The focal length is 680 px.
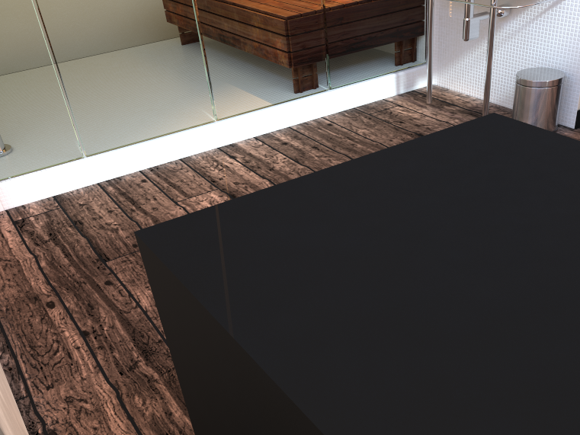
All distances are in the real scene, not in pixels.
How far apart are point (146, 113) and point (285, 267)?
2.45 metres

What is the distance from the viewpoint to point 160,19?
3.11 meters

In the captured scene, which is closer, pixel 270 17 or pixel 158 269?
pixel 158 269

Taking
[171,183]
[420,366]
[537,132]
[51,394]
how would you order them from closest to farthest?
[420,366] → [537,132] → [51,394] → [171,183]

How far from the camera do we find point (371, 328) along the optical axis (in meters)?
0.83

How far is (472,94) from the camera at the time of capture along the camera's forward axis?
3827 mm

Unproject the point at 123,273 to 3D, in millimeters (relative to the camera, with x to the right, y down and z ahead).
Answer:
(-616, 206, 2495)

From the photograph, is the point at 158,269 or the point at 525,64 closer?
the point at 158,269

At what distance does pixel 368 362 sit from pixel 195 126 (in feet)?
9.07

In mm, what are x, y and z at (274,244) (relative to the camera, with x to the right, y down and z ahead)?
(-23, 42, 1024)

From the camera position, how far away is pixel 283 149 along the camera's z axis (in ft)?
11.1

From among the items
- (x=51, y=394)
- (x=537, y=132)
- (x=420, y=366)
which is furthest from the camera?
(x=51, y=394)

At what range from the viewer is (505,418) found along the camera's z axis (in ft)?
2.23

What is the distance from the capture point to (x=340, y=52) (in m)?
3.68

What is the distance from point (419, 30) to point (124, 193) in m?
1.94

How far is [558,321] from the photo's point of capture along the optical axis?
2.64ft

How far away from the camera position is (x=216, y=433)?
119 cm

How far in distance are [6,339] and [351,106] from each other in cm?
231

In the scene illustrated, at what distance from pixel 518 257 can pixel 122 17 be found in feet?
8.24

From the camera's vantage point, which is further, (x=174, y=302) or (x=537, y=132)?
(x=537, y=132)

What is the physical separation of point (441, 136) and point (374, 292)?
549 mm

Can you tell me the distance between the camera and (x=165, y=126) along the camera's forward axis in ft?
10.9

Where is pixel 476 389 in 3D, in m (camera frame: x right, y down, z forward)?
(0.20, 0.19, 0.72)
